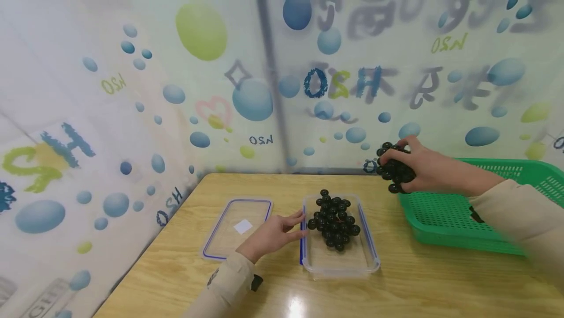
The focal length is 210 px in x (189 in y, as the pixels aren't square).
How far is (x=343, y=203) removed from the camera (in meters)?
0.512

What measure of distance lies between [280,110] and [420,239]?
1.611 feet

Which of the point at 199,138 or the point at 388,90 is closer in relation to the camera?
the point at 388,90

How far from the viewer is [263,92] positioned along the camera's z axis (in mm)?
573

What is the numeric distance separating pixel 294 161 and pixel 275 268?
0.372 metres

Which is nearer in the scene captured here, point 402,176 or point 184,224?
point 402,176

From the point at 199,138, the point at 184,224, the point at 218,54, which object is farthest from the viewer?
the point at 199,138

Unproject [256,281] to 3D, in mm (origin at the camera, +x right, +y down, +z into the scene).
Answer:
(-58, 266, 407)

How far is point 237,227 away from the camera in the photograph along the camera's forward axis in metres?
0.565

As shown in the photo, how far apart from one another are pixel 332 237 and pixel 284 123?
0.370 metres

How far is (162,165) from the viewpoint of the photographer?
0.611 m

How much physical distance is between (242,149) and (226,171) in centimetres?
14.6

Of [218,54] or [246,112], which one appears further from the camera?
[246,112]

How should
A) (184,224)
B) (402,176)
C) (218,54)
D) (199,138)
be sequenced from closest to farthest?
(402,176) < (218,54) < (184,224) < (199,138)

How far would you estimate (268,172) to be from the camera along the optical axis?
2.518ft

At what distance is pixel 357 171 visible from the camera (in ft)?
2.344

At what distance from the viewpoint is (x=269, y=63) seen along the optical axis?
1.724 feet

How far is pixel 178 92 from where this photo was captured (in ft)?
1.998

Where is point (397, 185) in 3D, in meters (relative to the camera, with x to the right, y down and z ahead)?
(0.213, 0.057, 0.403)

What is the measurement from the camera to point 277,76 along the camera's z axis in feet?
1.778

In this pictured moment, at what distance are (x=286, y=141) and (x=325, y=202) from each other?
261mm

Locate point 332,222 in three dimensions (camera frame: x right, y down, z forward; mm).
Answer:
(107, 166, 488)

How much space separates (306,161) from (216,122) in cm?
33.0
